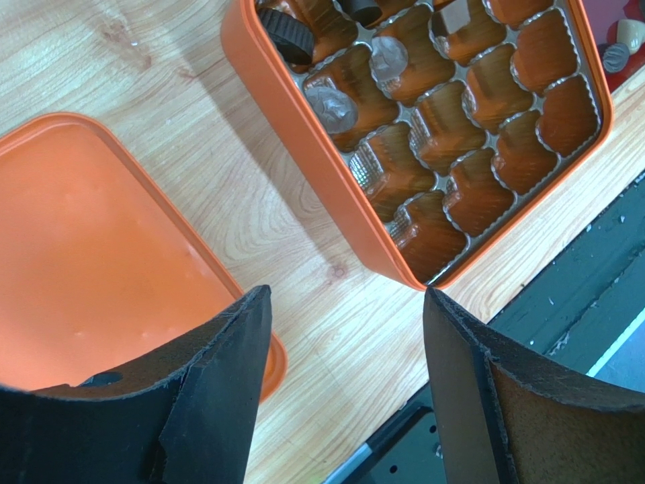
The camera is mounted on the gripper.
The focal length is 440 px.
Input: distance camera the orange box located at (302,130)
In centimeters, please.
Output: 21.5 centimetres
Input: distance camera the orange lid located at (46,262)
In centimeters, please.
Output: 21.9 centimetres
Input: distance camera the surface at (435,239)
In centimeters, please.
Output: 26.9 centimetres
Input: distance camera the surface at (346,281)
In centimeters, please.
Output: 28.3 centimetres
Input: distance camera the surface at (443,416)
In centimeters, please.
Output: 11.3 centimetres
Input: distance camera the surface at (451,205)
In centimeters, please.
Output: 28.9 centimetres
